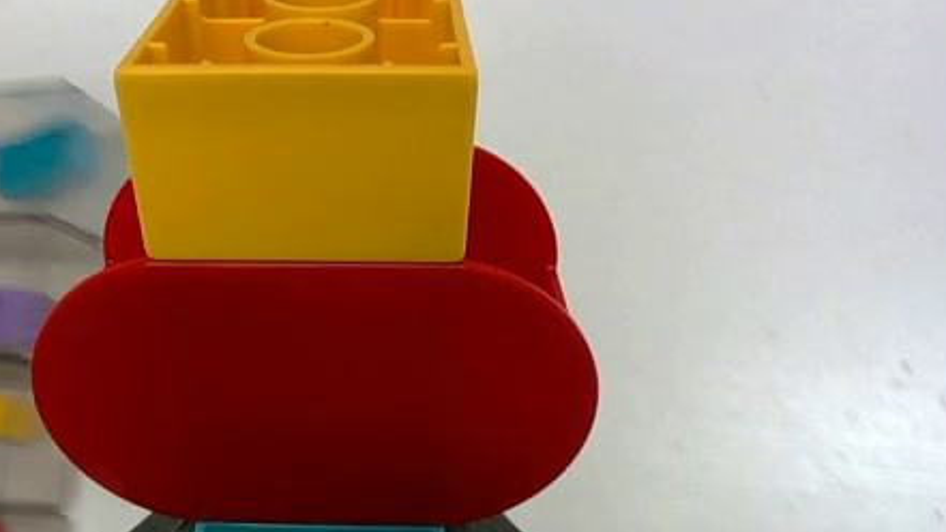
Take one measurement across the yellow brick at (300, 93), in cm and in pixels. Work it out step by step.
True span ~ 3.1 cm
Opposite edges: (116, 93), (477, 93)
Span in pixels = 477 - 116 = 361 px
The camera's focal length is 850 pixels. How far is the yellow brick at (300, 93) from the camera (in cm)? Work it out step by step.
Distance from the camera = focal length * true span / span in pixels = 850 * 3.1 / 361 = 7.3 cm
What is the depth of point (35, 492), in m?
0.495
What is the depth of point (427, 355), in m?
0.083
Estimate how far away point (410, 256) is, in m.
0.080
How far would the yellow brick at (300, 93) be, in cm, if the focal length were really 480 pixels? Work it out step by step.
Distance from the camera = focal length * true span / span in pixels = 480 * 3.1 / 361 = 4.1 cm
